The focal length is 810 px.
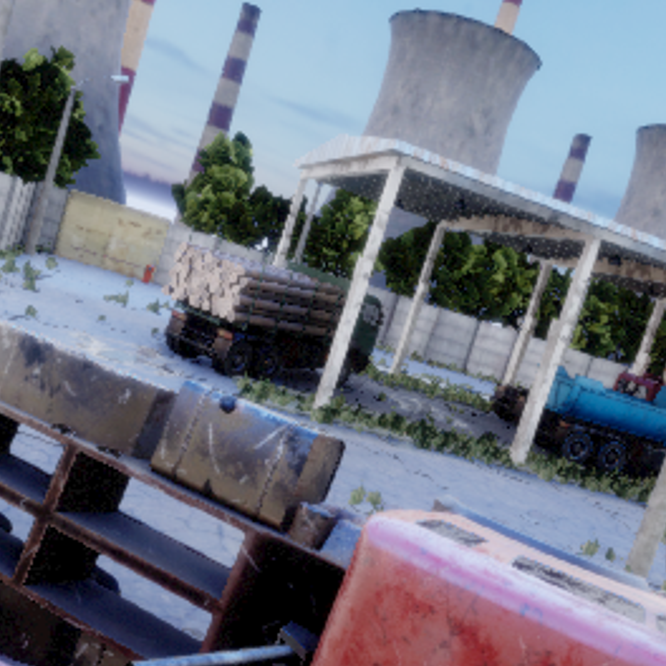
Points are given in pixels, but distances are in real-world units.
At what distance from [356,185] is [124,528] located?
28.6 meters

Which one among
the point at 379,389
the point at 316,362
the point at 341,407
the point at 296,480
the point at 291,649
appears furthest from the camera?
the point at 379,389

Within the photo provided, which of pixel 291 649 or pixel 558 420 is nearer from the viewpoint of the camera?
pixel 291 649

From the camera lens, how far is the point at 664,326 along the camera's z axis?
61.8 meters

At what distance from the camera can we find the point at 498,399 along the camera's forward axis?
119ft

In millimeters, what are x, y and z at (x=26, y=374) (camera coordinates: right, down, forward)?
(-2972, 417, 7871)

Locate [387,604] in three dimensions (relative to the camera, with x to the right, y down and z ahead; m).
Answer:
(0.27, 1.34, 3.93)

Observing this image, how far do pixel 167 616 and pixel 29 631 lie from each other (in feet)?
7.00

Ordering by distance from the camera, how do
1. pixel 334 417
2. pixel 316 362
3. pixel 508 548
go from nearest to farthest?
pixel 508 548, pixel 334 417, pixel 316 362

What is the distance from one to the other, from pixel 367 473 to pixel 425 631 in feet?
49.9

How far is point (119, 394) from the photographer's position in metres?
7.56

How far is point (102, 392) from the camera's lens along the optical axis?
297 inches

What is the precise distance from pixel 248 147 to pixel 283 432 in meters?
58.3

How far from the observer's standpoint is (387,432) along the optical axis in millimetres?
24703

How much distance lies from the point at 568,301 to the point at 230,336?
1086 cm

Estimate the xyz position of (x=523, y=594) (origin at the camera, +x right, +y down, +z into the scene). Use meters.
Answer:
(0.90, 1.23, 3.76)

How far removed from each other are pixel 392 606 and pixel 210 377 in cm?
2117

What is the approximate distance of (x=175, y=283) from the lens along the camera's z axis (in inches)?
1018

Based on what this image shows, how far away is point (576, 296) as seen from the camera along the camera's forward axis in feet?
84.7

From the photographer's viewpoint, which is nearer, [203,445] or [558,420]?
[203,445]

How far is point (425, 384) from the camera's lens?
3873 cm

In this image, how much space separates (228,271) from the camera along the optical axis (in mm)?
24711

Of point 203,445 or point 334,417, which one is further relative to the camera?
point 334,417
